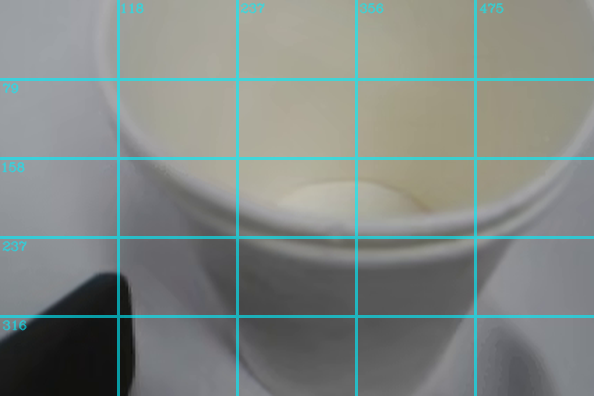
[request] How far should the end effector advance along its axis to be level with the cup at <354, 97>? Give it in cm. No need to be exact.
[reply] 4
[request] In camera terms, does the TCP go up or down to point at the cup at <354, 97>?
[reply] up
